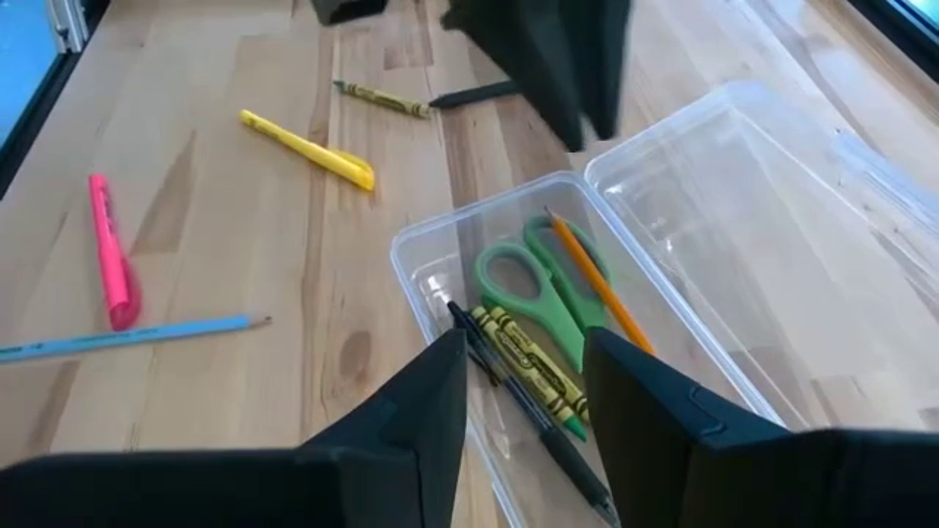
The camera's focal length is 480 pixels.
- how far from the pink highlighter are the gripper tips right now
I need it in centimeters. Answer in a sentence.
- The straight-line distance between the gripper tips and the pink highlighter is 28.9cm.
- I need the distance between the fingertips and the dark pen seen at <552, 437>. I need it in centimeters. Answer in a sentence.
- The gap between the jaw tips and the dark pen seen at <552, 437> is about 14.2cm.
- can u tell if the light blue pencil seen at <60, 346> is left or right of gripper
Answer in a sentence.
- Compared with the jaws, the light blue pencil seen at <60, 346> is off to the left.
